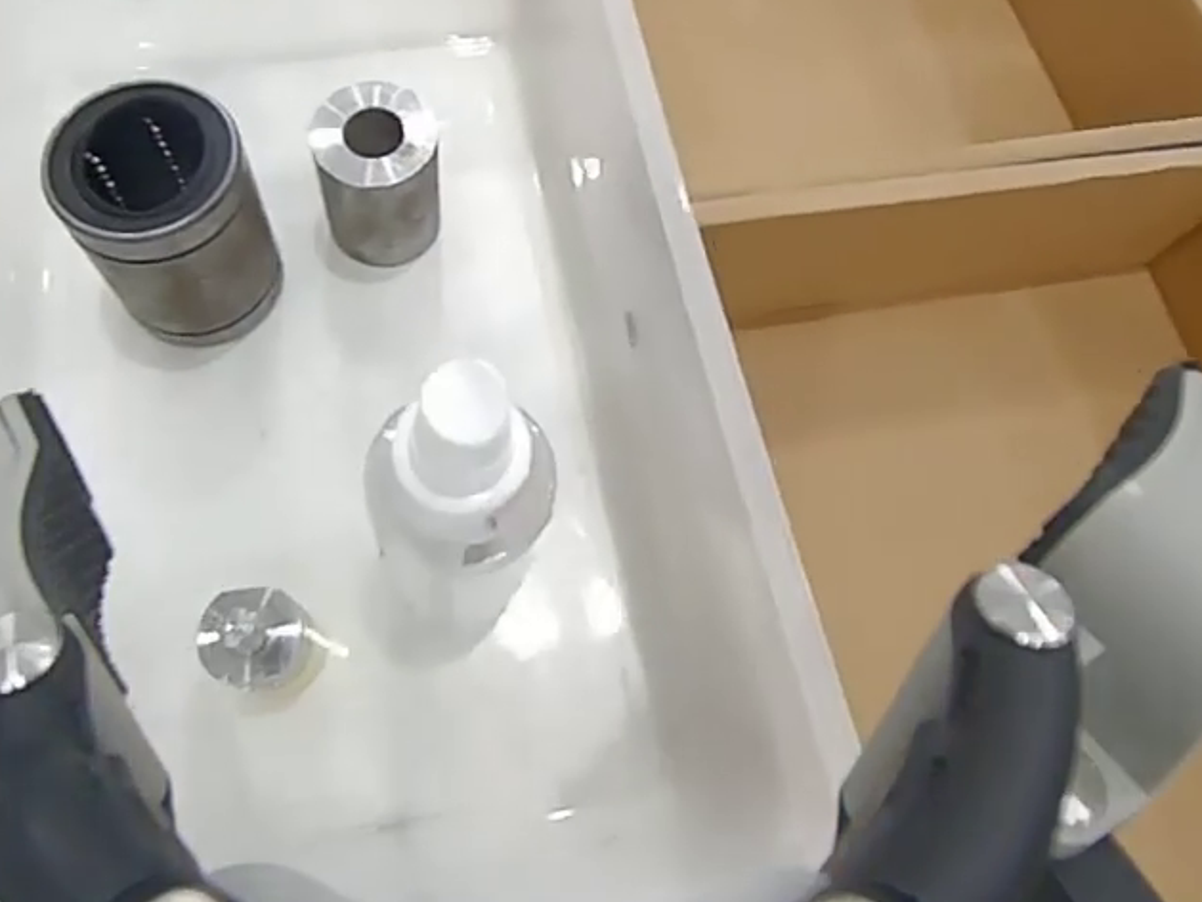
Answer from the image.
* **depth at the silver metal cylinder at column 144, row 172:** 10.6 inches.
* **length (the silver metal cylinder at column 144, row 172):** 3.1 inches.
* **the silver metal cylinder at column 144, row 172 measured width:** 1.9 inches.
